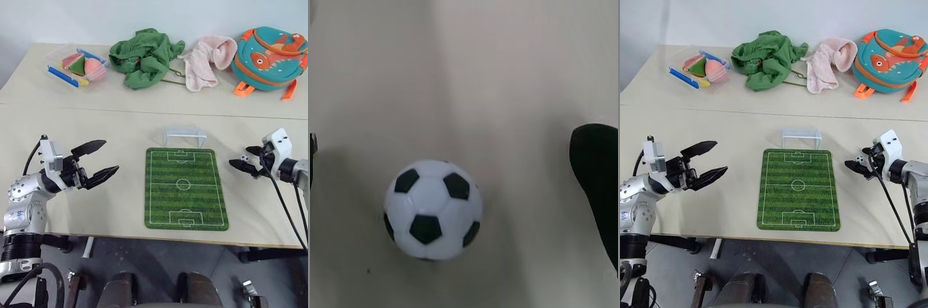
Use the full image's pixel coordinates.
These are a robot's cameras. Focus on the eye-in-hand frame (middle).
<question>Grasp planning: width of the soccer ball at column 432, row 209?</question>
<answer>0.023 m</answer>
<question>Looking at this photo, what's the depth of the soccer ball at column 432, row 209?</question>
<answer>0.082 m</answer>
